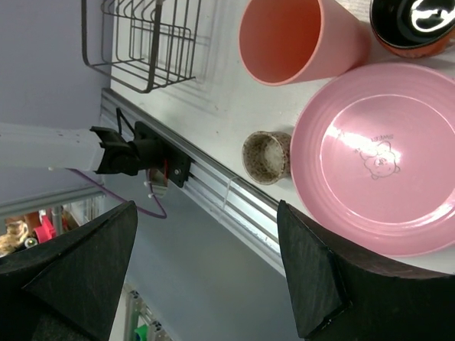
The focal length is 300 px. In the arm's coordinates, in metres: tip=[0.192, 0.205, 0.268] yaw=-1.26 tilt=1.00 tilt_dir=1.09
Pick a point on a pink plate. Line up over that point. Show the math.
Pink plate: pixel (372, 147)
Spot straight below the gripper: (391, 150)
Gap right in the picture ~ -0.020 m
Gap up in the picture ~ 0.001 m
Picture right, in the arm's axes = (cos(yaw), sin(yaw)) = (cos(-1.26), sin(-1.26)) = (0.306, -0.952)
Picture up, in the arm's axes = (-sin(yaw), cos(yaw)) = (0.952, 0.306)
Move = gap right * picture right + gap up * picture up = -0.020 * (0.306, -0.952) + 0.001 * (0.952, 0.306) = (-0.005, 0.019) m
Goal = tip + move = (0.192, 0.205) + (-0.005, 0.019) = (0.187, 0.224) m
Distance to move = sqrt((-0.005)**2 + 0.019**2) = 0.01965 m
Lined up to begin with (within 0.02 m)? 0.01965 < 0.02, so yes
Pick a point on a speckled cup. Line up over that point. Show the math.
Speckled cup: pixel (265, 149)
Spot straight below the gripper: (391, 150)
Gap right in the picture ~ -0.164 m
Gap up in the picture ~ -0.018 m
Picture right, in the arm's axes = (cos(yaw), sin(yaw)) = (cos(-1.26), sin(-1.26)) = (0.306, -0.952)
Picture up, in the arm's axes = (-sin(yaw), cos(yaw)) = (0.952, 0.306)
Move = gap right * picture right + gap up * picture up = -0.164 * (0.306, -0.952) + (-0.018) * (0.952, 0.306) = (-0.067, 0.151) m
Goal = tip + move = (0.192, 0.205) + (-0.067, 0.151) = (0.125, 0.356) m
Distance to move = sqrt((-0.067)**2 + 0.151**2) = 0.165 m
Lined up to begin with (within 0.02 m)? 0.165 >= 0.02, so no
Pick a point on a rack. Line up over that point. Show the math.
Rack: pixel (160, 21)
Spot straight below the gripper: (391, 150)
Gap right in the picture ~ -0.265 m
Gap up in the picture ~ 0.155 m
Picture right, in the arm's axes = (cos(yaw), sin(yaw)) = (cos(-1.26), sin(-1.26)) = (0.306, -0.952)
Picture up, in the arm's axes = (-sin(yaw), cos(yaw)) = (0.952, 0.306)
Move = gap right * picture right + gap up * picture up = -0.265 * (0.306, -0.952) + 0.155 * (0.952, 0.306) = (0.066, 0.300) m
Goal = tip + move = (0.192, 0.205) + (0.066, 0.300) = (0.258, 0.505) m
Distance to move = sqrt(0.066**2 + 0.300**2) = 0.307 m
Lined up to begin with (within 0.02 m)? 0.307 >= 0.02, so no
